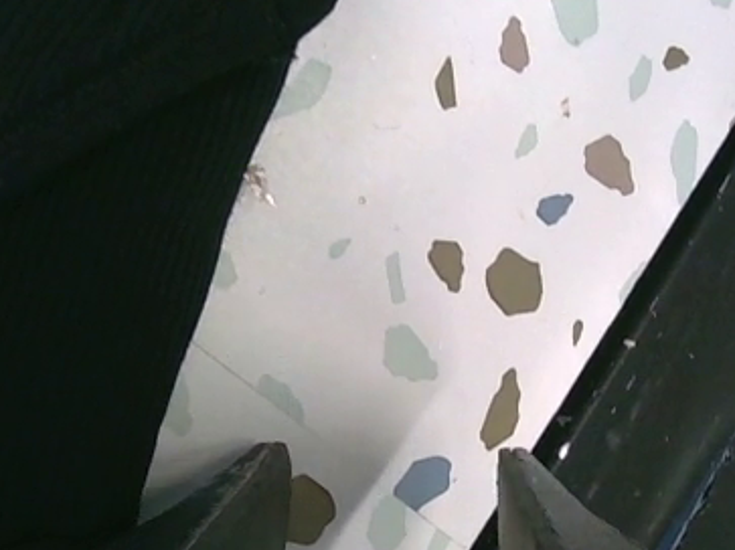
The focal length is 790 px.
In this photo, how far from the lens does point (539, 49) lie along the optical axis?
0.578 feet

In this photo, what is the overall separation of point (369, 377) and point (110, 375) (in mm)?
54

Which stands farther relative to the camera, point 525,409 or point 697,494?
point 697,494

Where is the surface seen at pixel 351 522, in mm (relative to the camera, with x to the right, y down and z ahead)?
(-3, 52, 165)

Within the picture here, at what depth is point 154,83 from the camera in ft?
0.383

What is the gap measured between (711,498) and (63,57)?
21.5 cm

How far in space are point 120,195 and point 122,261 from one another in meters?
0.010

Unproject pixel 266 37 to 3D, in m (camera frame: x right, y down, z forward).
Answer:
(-0.015, -0.036, 0.125)

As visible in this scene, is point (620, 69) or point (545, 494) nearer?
point (545, 494)

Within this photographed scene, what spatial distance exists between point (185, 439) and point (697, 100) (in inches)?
6.25

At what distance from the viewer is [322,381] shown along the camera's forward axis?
0.513ft

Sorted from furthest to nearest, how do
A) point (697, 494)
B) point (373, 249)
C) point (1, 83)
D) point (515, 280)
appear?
point (697, 494) > point (515, 280) > point (373, 249) > point (1, 83)

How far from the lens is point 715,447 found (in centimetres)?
23.0

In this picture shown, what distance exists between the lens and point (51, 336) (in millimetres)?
119

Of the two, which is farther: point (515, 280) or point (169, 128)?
point (515, 280)

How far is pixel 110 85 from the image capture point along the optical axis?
11.3 cm

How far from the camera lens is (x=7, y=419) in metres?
0.118

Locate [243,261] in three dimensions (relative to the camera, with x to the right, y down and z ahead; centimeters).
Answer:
(-2.2, -0.2, 14.4)

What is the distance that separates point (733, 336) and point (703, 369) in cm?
1.6

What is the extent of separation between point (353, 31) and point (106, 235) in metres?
0.061

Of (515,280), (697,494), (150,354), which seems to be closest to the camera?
(150,354)

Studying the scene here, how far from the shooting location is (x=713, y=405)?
0.746ft

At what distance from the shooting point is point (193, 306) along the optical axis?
0.439 feet
